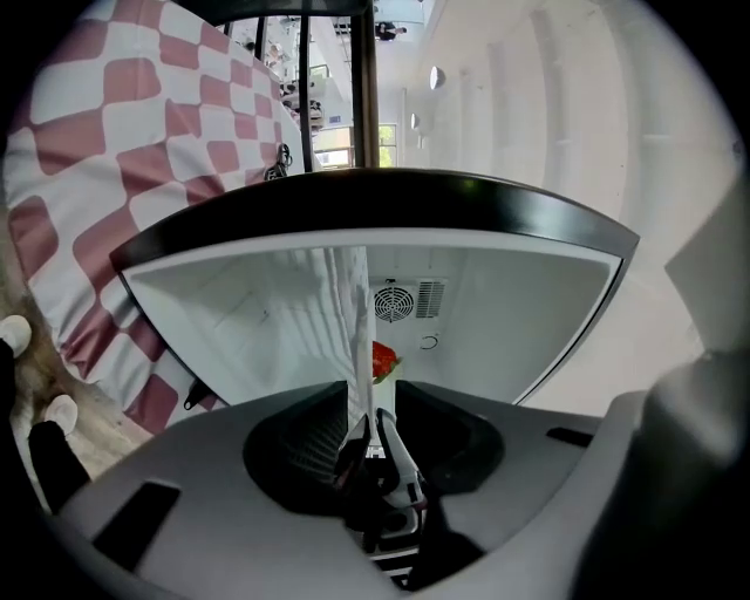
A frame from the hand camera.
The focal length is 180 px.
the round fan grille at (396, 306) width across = 0.072 m.
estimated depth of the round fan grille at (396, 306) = 0.325 m.
